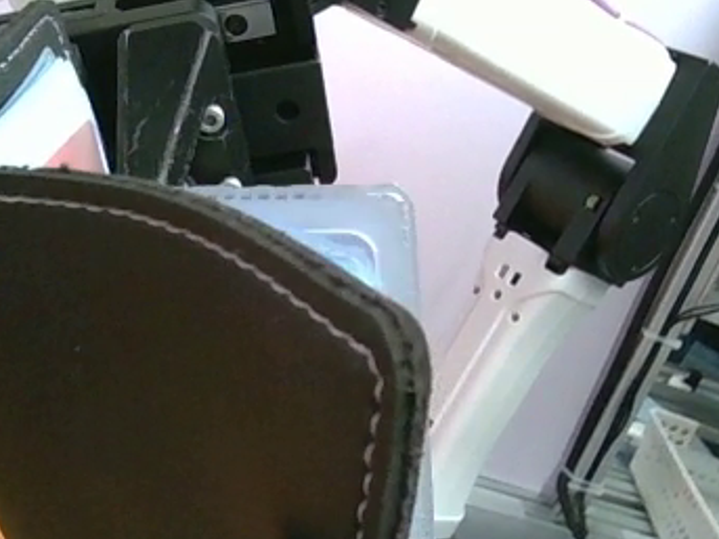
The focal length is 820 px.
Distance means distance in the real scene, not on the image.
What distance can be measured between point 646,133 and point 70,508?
1.269 feet

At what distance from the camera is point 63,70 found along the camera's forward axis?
145 millimetres

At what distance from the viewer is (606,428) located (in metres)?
0.853

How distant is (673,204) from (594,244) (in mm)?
49

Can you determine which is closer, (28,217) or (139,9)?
(28,217)

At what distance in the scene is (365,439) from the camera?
74mm

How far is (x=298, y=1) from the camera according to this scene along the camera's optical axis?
0.210 metres

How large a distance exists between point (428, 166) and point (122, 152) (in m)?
0.625

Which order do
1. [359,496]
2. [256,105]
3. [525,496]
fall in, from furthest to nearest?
[525,496] → [256,105] → [359,496]

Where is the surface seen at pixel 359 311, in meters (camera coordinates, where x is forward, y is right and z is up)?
(0.071, 0.000, -0.004)

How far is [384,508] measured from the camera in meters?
0.074

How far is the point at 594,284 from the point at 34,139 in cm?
38.9

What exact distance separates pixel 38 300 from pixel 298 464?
37 mm

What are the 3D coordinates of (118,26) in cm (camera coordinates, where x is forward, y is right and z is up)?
(19.0, -5.6, 5.7)

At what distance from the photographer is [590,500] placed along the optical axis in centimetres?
88.2

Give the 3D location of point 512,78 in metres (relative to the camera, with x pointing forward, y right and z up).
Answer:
(0.377, 0.069, 0.086)

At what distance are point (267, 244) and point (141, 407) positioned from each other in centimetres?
3.3

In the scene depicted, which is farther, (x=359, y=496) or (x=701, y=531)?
(x=701, y=531)

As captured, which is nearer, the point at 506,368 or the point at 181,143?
the point at 181,143

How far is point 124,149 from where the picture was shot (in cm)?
17.3

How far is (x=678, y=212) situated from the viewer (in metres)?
0.461

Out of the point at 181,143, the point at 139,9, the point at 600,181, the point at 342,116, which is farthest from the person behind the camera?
the point at 342,116

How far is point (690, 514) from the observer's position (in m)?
0.838
